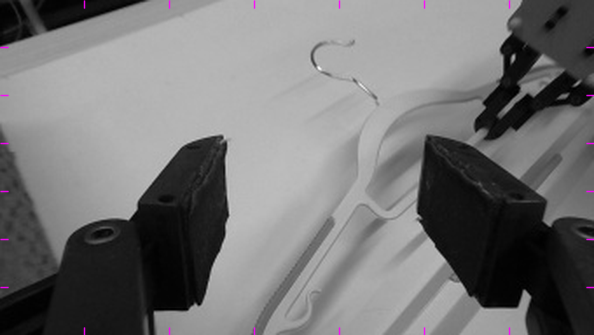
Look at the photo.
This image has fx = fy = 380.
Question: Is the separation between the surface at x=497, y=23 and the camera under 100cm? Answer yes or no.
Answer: Yes.

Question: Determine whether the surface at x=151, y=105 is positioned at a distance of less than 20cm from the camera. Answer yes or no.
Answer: No.

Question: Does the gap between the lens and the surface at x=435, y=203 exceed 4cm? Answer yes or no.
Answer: Yes.

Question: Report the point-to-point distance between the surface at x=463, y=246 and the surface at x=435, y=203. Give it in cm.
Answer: 1.6cm.

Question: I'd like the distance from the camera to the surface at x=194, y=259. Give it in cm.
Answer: 8.0cm.

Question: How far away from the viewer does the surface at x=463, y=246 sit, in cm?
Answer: 8.6cm.

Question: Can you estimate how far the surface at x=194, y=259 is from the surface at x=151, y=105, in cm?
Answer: 31.1cm.

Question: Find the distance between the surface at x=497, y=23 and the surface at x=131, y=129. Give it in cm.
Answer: 45.0cm.

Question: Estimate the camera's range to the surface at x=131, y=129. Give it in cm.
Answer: 33.7cm.

